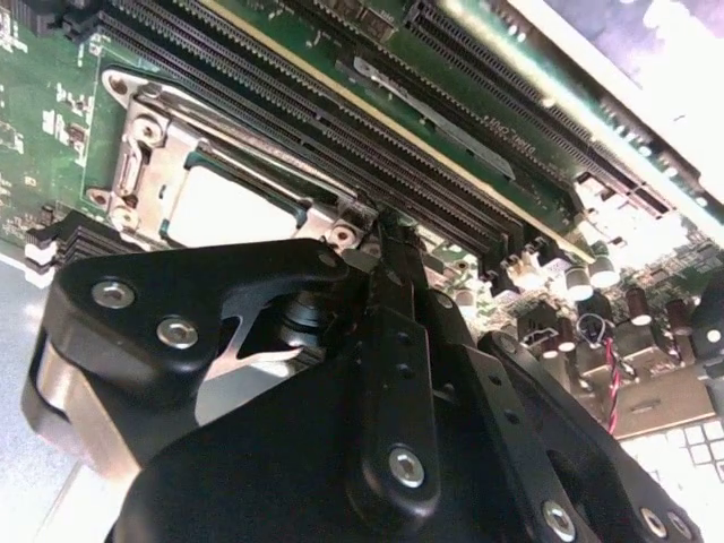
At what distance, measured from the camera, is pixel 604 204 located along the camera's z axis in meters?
0.14

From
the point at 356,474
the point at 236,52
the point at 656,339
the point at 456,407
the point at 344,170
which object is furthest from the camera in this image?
the point at 656,339

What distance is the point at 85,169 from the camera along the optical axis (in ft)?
0.53

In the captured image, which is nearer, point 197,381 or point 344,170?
point 197,381

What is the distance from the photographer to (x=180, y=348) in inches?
2.71

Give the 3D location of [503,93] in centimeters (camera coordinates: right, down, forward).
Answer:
(3.4, -4.1, 10.4)

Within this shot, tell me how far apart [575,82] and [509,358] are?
0.258 ft

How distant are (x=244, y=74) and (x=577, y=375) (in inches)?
6.46

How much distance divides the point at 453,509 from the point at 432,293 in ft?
0.21

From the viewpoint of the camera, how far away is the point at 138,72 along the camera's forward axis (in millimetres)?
128

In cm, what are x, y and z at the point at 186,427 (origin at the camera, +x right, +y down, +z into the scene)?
(-2.7, 2.4, 6.9)

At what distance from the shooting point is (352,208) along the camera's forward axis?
151mm

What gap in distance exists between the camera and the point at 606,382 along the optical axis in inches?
7.05

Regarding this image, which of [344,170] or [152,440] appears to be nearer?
[152,440]

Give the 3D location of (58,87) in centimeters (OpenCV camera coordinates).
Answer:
(-9.3, -5.6, 13.6)

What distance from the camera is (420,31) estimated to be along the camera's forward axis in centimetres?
9.8

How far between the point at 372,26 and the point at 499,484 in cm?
10.1

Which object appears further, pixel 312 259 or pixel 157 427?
pixel 312 259

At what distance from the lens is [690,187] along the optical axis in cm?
5.0

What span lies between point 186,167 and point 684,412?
7.40 inches

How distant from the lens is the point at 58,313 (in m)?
0.07

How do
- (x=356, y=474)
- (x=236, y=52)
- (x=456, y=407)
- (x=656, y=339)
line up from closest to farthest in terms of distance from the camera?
(x=356, y=474), (x=456, y=407), (x=236, y=52), (x=656, y=339)

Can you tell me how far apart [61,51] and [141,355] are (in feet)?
0.36
